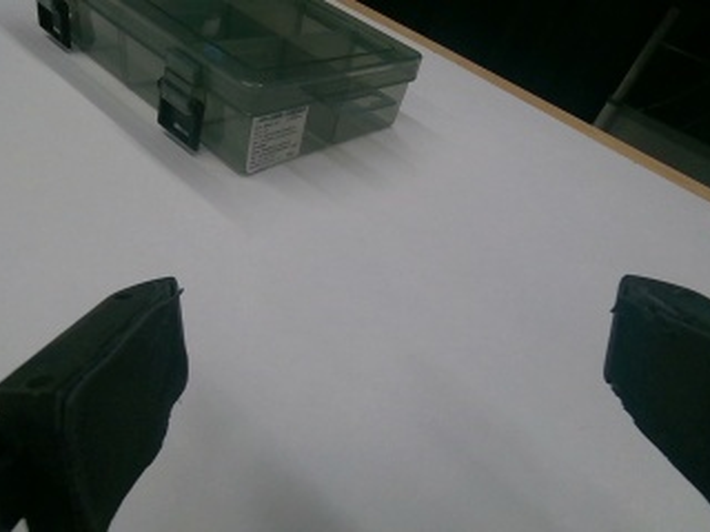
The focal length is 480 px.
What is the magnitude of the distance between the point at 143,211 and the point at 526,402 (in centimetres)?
16.8

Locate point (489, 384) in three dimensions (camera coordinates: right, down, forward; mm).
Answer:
(50, 44, 179)

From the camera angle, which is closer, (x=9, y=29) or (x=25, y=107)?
(x=25, y=107)

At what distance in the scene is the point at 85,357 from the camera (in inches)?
2.48

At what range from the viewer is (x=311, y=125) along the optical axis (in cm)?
24.2

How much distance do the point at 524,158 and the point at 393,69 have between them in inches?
4.80

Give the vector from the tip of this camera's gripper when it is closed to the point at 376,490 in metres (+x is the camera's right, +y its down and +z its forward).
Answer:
(-0.003, 0.059, 0.027)

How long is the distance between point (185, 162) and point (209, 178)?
16 mm

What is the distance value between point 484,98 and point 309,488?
35.0 cm

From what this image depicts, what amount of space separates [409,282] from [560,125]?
10.55 inches

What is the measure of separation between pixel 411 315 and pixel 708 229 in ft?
0.86

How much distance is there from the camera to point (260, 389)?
15.3cm

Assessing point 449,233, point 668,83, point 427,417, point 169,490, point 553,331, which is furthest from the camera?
point 668,83

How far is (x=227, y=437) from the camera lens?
139 mm

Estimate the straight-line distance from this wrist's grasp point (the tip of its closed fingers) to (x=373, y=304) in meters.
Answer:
0.08

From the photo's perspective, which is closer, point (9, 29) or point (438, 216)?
point (438, 216)

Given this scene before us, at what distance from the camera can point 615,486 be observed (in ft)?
0.53

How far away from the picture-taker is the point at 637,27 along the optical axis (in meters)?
1.61

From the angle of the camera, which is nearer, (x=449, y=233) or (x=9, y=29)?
(x=449, y=233)

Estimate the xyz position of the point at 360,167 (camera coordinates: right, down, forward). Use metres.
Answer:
(0.003, -0.055, 0.267)

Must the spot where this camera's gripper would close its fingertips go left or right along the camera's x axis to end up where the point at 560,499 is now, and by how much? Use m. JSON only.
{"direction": "right", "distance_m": 0.057}

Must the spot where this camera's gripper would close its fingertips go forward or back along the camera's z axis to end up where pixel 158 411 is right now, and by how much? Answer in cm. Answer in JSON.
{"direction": "back", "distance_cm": 3.3}

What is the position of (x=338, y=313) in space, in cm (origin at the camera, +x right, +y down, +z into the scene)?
(-0.6, 1.8, 18.5)

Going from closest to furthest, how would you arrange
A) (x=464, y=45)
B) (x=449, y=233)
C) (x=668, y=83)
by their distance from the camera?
1. (x=449, y=233)
2. (x=668, y=83)
3. (x=464, y=45)

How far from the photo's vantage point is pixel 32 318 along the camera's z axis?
15.0 centimetres

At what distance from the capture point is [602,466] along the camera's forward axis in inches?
6.57

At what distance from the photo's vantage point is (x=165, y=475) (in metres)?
0.13
